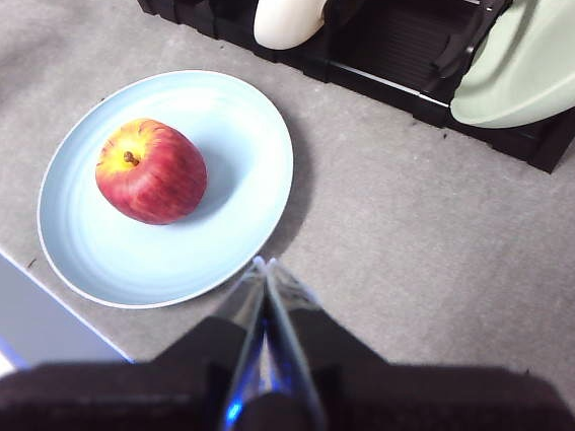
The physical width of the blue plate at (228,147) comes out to 20.3 cm.
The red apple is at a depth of 29.3 cm.
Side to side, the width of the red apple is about 7.5 cm.
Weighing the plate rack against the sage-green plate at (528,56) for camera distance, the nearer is the sage-green plate.
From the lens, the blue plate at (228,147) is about 37.3 cm away.
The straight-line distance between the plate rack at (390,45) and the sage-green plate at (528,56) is 10.5 cm.
